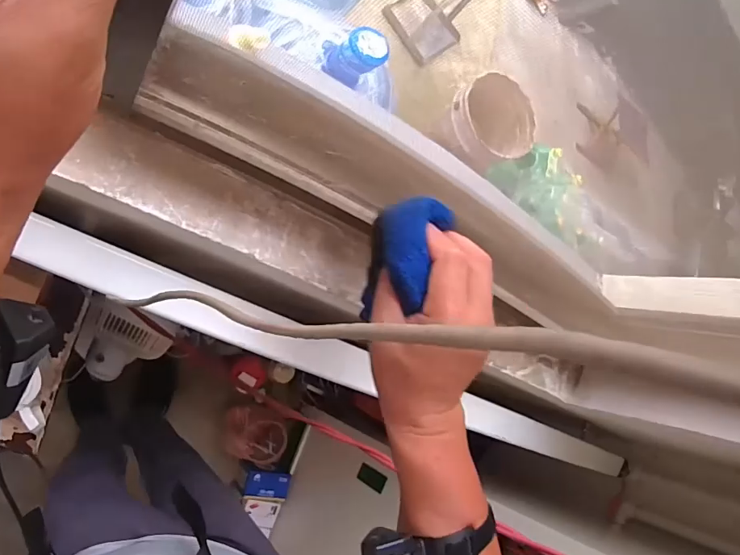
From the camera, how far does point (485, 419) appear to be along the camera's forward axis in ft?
2.32

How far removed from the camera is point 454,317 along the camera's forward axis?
1.028 feet

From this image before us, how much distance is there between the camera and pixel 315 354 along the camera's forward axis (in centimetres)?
51.1

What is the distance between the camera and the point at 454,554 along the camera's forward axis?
32.9cm

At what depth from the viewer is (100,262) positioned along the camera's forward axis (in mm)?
411

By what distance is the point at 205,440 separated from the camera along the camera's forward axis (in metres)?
1.29

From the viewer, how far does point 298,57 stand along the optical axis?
63.3 cm

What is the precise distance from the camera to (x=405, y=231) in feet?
1.11
